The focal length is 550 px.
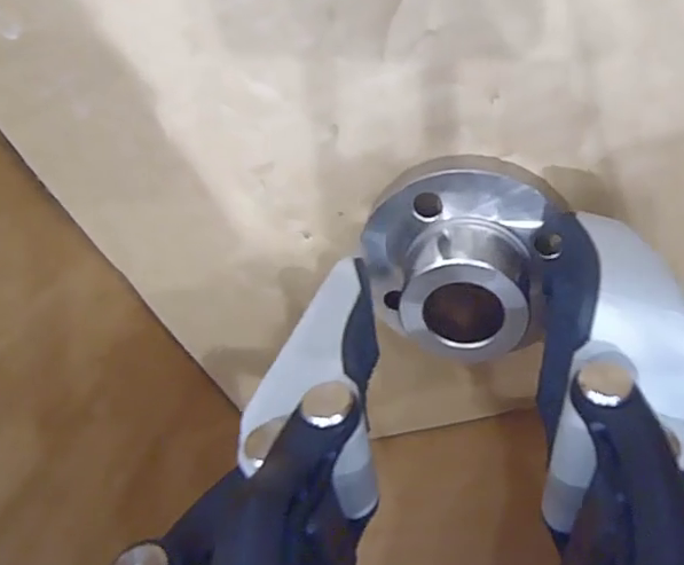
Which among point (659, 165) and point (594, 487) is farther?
point (659, 165)

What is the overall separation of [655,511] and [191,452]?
0.15 meters

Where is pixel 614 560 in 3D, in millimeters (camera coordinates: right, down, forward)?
(34, 37, 65)

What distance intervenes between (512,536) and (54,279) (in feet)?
0.45

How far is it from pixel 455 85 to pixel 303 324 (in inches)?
2.31

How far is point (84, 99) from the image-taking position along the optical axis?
140 millimetres

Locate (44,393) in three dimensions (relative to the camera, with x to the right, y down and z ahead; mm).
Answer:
(-71, 27, 150)

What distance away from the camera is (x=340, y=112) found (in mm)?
124

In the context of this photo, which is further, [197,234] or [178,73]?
[197,234]

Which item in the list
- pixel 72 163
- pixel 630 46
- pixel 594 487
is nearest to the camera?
pixel 594 487

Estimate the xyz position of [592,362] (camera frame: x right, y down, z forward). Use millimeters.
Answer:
(40, 14, 85)

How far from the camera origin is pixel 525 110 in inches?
4.40

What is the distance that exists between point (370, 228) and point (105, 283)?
0.09 meters

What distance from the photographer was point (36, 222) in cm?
15.8

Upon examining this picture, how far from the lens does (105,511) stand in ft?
0.51

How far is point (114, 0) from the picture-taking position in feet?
0.40

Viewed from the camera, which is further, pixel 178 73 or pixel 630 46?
pixel 178 73

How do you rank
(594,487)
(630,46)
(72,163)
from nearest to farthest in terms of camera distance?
(594,487), (630,46), (72,163)

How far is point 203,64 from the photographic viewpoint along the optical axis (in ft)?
0.41

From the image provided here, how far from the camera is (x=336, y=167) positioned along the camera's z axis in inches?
5.26

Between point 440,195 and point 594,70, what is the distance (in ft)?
0.14

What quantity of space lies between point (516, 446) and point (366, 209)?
0.284ft

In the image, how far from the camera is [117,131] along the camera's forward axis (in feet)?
0.47
